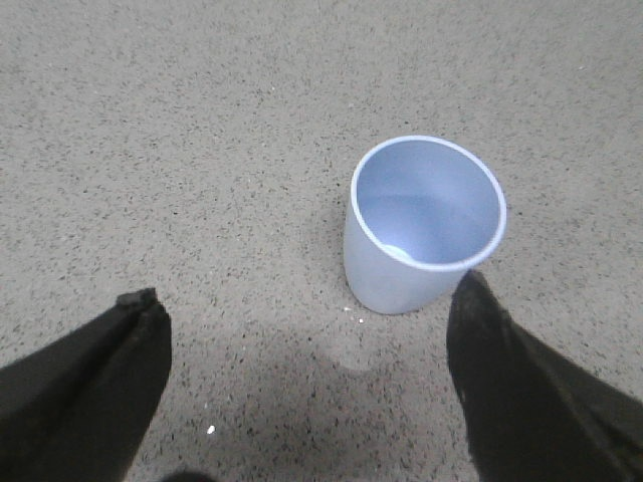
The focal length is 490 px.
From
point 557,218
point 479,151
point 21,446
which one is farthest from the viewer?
point 479,151

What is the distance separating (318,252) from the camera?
0.343 metres

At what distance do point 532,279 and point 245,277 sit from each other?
20.0 cm

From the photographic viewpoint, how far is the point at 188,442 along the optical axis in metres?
0.277

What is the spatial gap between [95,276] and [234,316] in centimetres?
9.4

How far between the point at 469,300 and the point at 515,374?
0.021 meters

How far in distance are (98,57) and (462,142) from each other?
0.312 metres

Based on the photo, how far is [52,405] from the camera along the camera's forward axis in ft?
0.225

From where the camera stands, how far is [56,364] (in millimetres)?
74

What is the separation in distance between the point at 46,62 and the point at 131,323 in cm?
40.0

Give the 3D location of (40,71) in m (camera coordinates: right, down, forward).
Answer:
(-0.229, -0.119, 0.403)

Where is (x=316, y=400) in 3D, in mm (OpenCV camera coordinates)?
(-3, 108, 294)

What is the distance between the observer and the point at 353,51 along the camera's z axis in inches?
17.68

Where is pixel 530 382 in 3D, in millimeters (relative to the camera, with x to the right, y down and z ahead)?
(34, 27, 81)

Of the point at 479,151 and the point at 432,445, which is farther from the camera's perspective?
the point at 479,151

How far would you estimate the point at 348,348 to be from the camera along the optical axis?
0.311 metres

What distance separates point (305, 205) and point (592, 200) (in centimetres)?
22.4

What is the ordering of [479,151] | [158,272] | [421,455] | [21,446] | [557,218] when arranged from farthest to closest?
1. [479,151]
2. [557,218]
3. [158,272]
4. [421,455]
5. [21,446]

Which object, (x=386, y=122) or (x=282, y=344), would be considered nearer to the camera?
(x=282, y=344)

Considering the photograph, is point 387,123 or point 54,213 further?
point 387,123

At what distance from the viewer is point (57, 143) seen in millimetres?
369

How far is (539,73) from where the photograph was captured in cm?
45.6

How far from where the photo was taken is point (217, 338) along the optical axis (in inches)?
12.06
